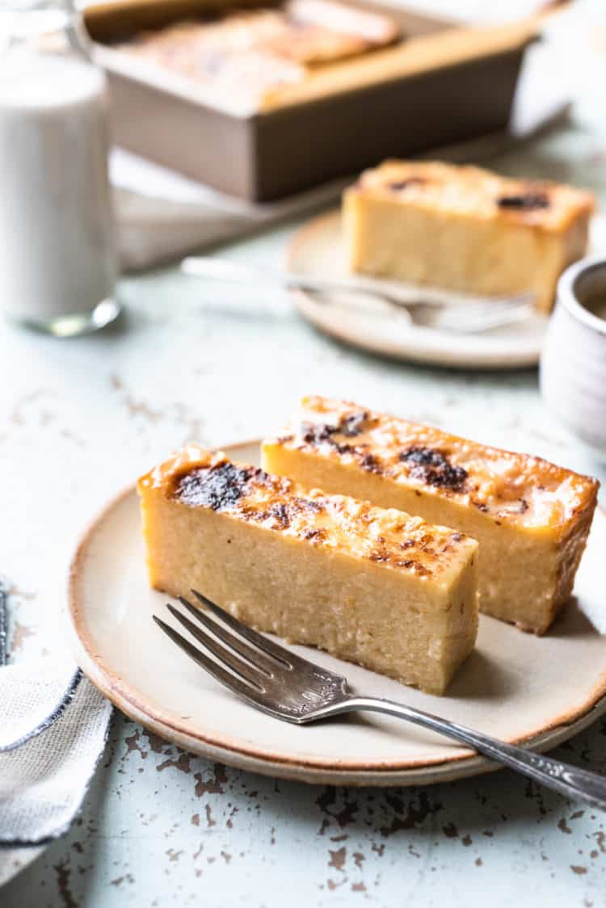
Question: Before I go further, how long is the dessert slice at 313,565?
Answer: 0.116 m.

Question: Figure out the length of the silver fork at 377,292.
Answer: 0.157 m.

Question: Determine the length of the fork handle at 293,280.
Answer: 0.115 m.

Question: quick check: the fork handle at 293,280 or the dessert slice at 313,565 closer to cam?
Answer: The dessert slice.

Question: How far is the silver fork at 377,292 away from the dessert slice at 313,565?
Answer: 0.240 m.

